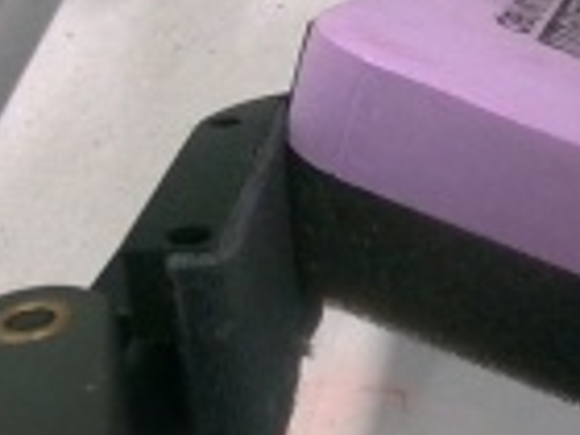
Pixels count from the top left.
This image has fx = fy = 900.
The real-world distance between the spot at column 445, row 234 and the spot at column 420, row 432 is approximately 9.3 centimetres.
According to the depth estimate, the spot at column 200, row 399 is 8.2 centimetres from the camera.
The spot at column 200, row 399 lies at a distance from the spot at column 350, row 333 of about 10.7 centimetres.
